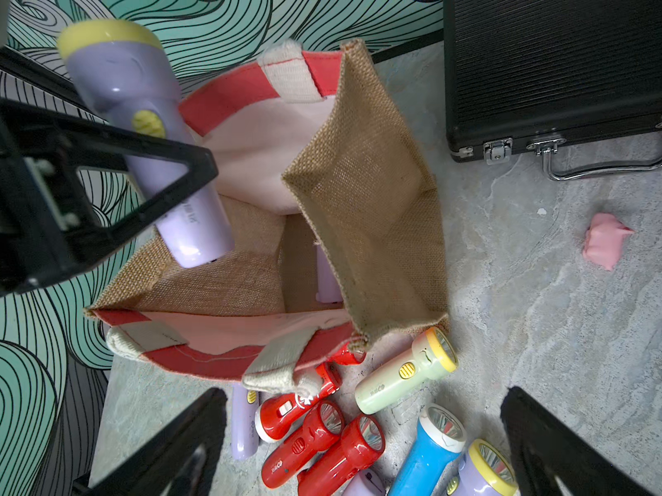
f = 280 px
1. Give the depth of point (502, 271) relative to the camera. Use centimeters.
29.7 centimeters
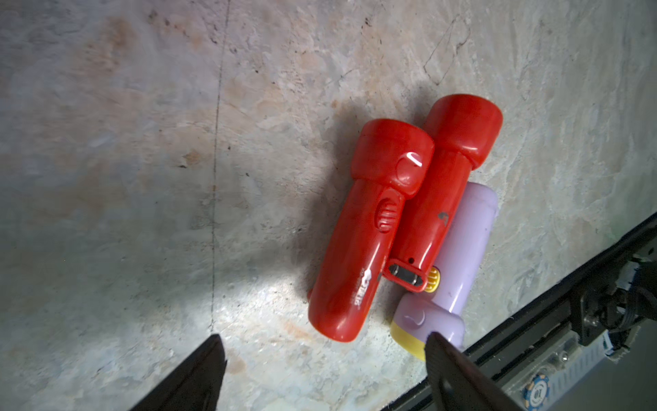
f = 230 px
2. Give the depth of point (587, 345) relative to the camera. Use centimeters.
26.8 centimeters
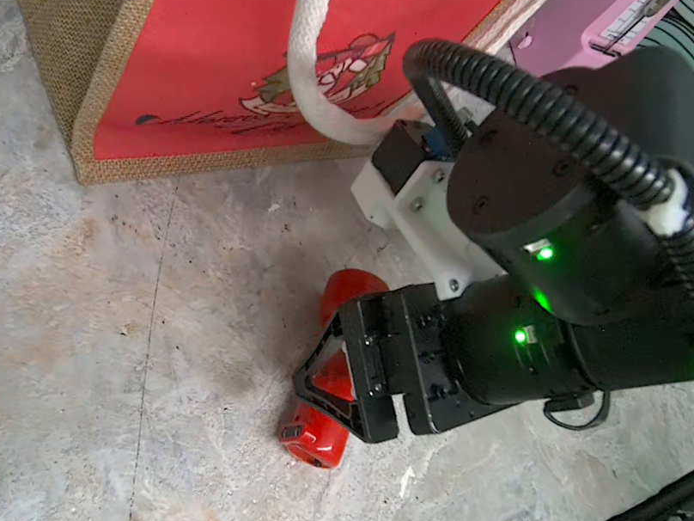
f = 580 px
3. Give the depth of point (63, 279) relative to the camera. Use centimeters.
31.4 centimeters
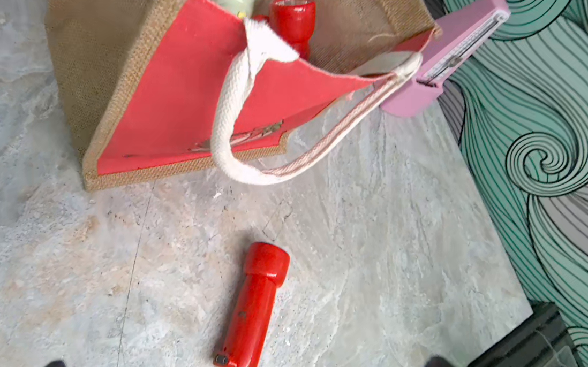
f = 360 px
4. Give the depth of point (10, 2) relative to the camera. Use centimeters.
33.0 centimeters
